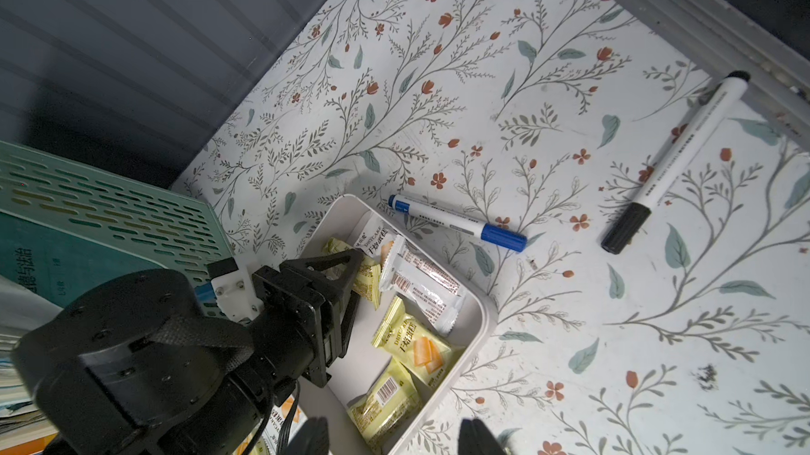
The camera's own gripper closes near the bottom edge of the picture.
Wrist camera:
With respect to the fingers, the storage box at (x=356, y=370) is located on the left.
Moving straight along its axis, the tool tip reaches the level of the storage box at (x=356, y=370) after 18.5 centimeters.
